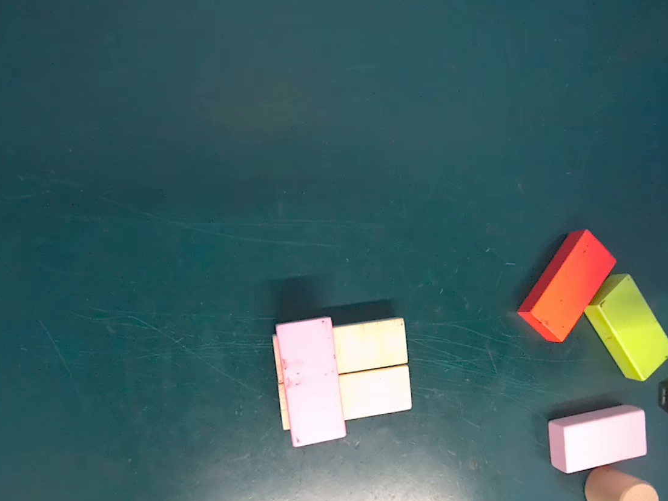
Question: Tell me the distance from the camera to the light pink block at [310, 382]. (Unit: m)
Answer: about 0.203m

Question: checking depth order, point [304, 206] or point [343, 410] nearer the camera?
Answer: point [343, 410]

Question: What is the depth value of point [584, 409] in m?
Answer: about 0.257m

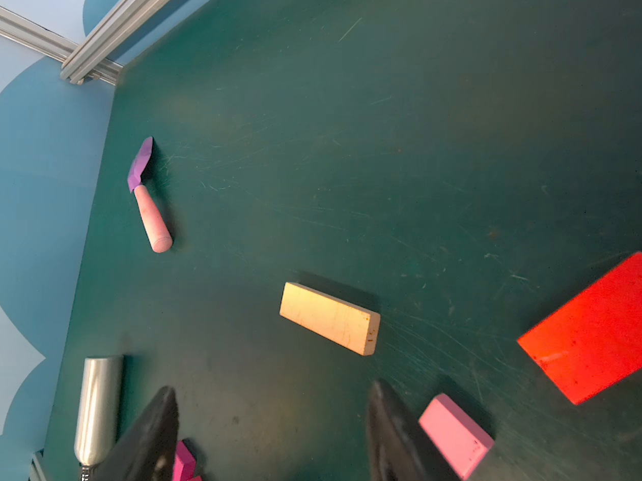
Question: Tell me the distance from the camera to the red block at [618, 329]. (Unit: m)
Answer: about 0.167m

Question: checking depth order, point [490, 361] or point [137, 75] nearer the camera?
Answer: point [490, 361]

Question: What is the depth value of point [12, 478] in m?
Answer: about 0.578m

